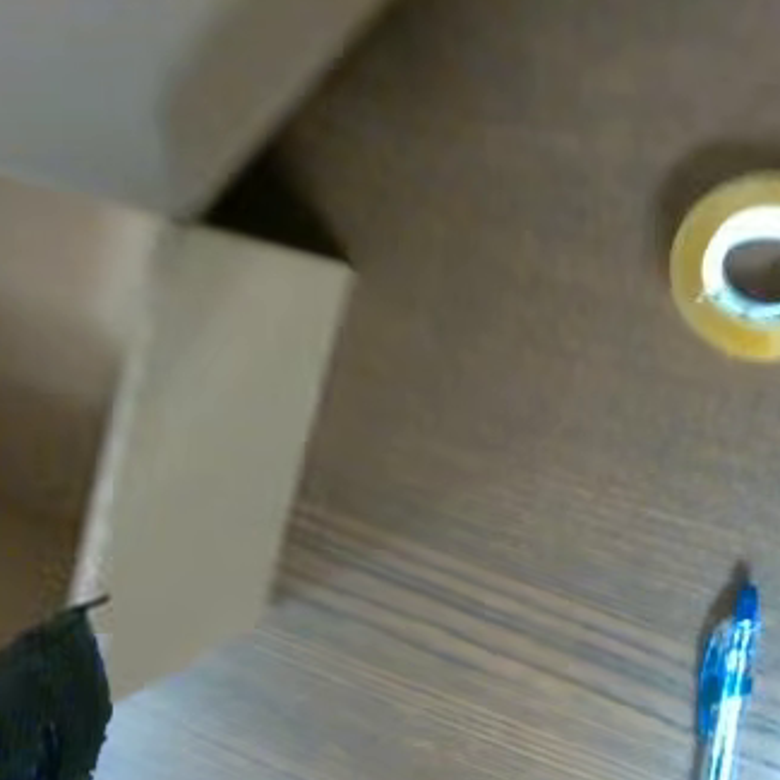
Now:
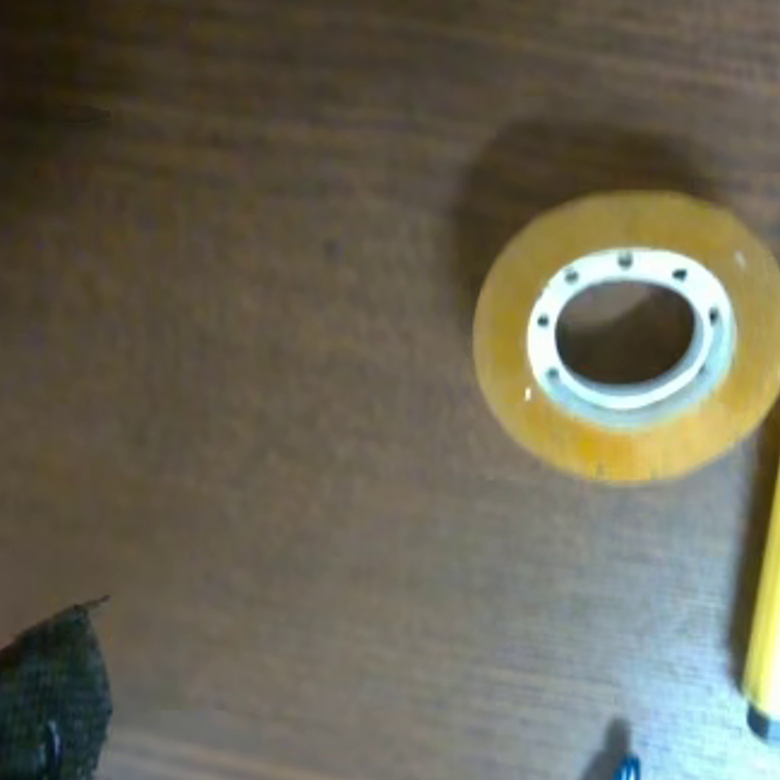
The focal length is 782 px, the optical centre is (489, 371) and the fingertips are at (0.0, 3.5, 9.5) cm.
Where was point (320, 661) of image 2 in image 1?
[537, 495]
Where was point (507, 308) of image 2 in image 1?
[691, 247]
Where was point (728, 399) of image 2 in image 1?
out of view
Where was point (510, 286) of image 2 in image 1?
[693, 233]
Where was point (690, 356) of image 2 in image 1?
out of view
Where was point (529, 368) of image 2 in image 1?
[703, 282]
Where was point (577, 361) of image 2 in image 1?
[735, 286]
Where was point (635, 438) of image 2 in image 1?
[770, 334]
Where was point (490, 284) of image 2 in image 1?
[681, 233]
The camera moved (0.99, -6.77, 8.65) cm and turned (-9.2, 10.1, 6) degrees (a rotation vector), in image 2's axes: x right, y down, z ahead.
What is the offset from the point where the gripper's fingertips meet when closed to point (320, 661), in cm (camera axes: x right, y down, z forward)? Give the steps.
Match in image 1: (537, 495)
Lens distortion: small
Without the rotation = (537, 495) rotated by (9.2, -10.1, -6) degrees = (405, 370)
Disparity in y = 370 − 661 = -291 px
Pixels from centre = 370 − 371 = -1 px
Depth = (focal length × move down − pixels from centre × move ahead) ÷ disparity = (782 × (-6.77) − (-1) × 8.65) ÷ (-291) = (-5294.14 − (-8.65)) ÷ (-291) = -5285.49 ÷ (-291) = 18.2 cm
Right of the camera = (x − centre x) × depth ÷ focal length = (320 − 489) × 18.2 ÷ 782 = -3.9 cm
Down from the camera = (y − centre y) × depth ÷ focal length = (661 − 371) × 18.2 ÷ 782 = 6.7 cm
From the fingertips = (right, down, depth) − fingertips = (-3.9, 6.7, 18.2) − (0.0, 3.5, 9.5) = (-3.9, 3.2, 8.7) cm
Between the fingers? no
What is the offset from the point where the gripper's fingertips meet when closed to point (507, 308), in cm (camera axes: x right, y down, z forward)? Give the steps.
Match in image 1: (691, 247)
Lens distortion: small
Without the rotation = (691, 247) rotated by (9.2, -10.1, -6) degrees = (533, 105)
Disparity in y = 105 − 308 = -203 px
Pixels from centre = 105 − 371 = -266 px
Depth = (focal length × move down − pixels from centre × move ahead) ÷ disparity = (782 × (-6.77) − (-266) × 8.65) ÷ (-203) = (-5294.14 − (-2300.9)) ÷ (-203) = -2993.24 ÷ (-203) = 14.7 cm
Right of the camera = (x − centre x) × depth ÷ focal length = (507 − 489) × 14.7 ÷ 782 = 0.3 cm
Down from the camera = (y − centre y) × depth ÷ focal length = (308 − 371) × 14.7 ÷ 782 = -1.2 cm
From the fingertips = (right, down, depth) − fingertips = (0.3, -1.2, 14.7) − (0.0, 3.5, 9.5) = (0.3, -4.7, 5.2) cm
Between the fingers? no
